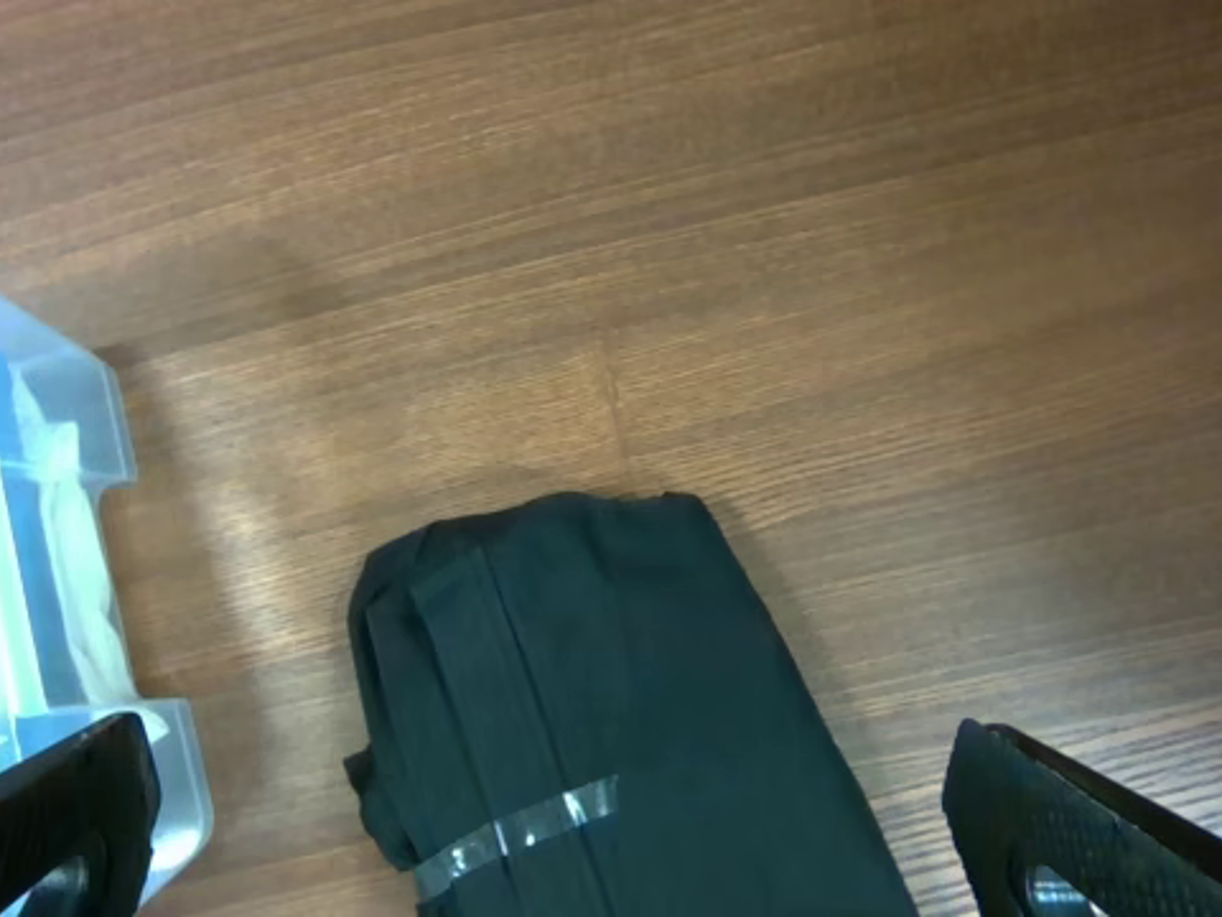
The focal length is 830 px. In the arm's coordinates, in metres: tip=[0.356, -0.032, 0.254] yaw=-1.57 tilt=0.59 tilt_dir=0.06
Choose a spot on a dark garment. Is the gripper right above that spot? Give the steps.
Dark garment: pixel (568, 648)
Where the gripper would land: (593, 640)
Error right in the image ≈ -0.009 m
Error up in the image ≈ -0.002 m
Image right, in the arm's axes = (cos(yaw), sin(yaw)) = (cos(-1.57), sin(-1.57)) = (0.001, -1.000)
Image up, in the arm's axes = (-sin(yaw), cos(yaw)) = (1.000, 0.001)
Move = error right · image right + error up · image up = -0.009 · (0.001, -1.000) + (-0.002) · (1.000, 0.001) = (-0.002, 0.009) m
Target = tip + move = (0.356, -0.032) + (-0.002, 0.009) = (0.354, -0.023) m
Distance to move = √((-0.002)² + 0.009²) = 0.009 m
Lined up (within 0.02 m)? 0.009 < 0.02, so yes
